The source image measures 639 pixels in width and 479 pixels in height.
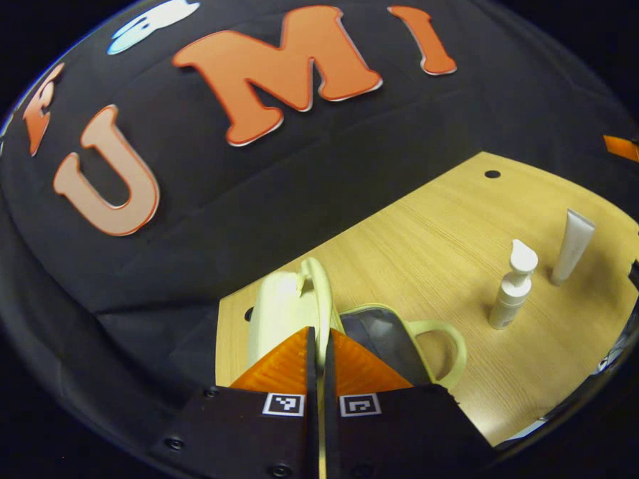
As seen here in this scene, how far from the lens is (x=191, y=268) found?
18.36 inches

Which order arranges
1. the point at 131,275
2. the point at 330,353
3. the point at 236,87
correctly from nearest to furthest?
1. the point at 330,353
2. the point at 236,87
3. the point at 131,275

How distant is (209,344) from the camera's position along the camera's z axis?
523mm

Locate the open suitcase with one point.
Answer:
[291, 308]

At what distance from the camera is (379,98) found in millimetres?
416

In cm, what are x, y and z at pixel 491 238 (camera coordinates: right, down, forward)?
(32.6, -0.2, 34.7)

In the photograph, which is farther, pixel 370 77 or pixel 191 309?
pixel 191 309

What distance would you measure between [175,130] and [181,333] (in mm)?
554

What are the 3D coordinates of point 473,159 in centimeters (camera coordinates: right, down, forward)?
(48.0, -28.1, 55.6)

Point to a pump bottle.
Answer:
(513, 285)

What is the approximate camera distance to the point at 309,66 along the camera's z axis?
1.084ft

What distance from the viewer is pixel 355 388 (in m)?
0.07

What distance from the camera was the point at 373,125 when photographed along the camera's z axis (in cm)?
45.2

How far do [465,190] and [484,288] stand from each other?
317mm

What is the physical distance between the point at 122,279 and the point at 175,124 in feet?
1.40

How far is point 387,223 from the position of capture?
1.709ft

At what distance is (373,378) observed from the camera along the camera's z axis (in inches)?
3.07

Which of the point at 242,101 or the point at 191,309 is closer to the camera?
the point at 242,101

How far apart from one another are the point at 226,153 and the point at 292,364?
1.383 feet
